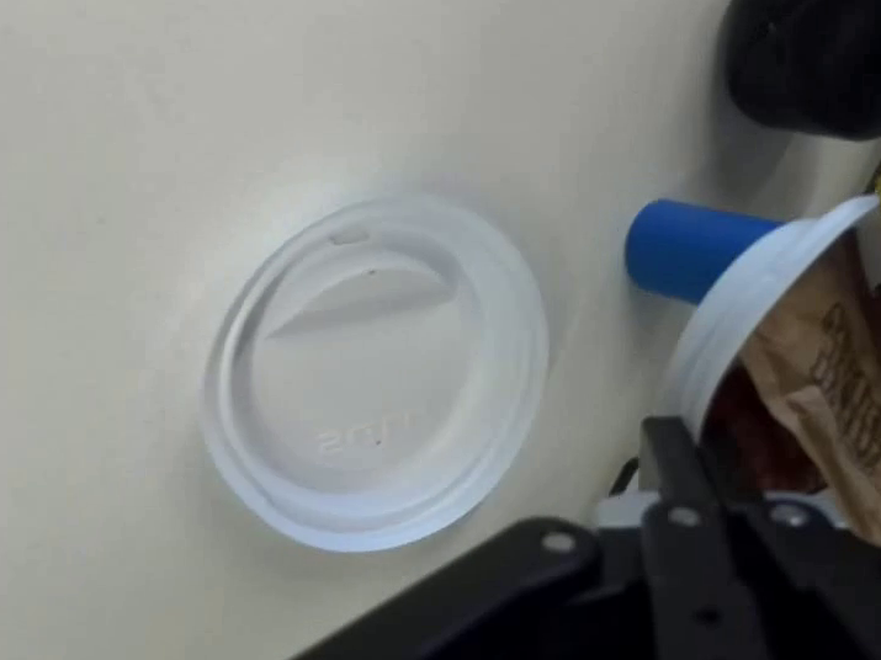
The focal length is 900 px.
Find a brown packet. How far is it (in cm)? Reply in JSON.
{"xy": [829, 388], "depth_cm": 16.9}
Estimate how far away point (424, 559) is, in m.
0.272
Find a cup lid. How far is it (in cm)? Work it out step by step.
Position in the image: (380, 349)
Endpoints: (275, 528), (482, 218)
Size in pixels = √((482 - 275)² + (528 - 218)²) = 373 px
Physical size ≈ 9.9 cm
Depth = focal length × physical size / size in pixels = 900 × 9.9 / 373 = 23.9 cm
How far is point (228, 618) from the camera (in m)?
0.241
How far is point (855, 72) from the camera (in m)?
0.254
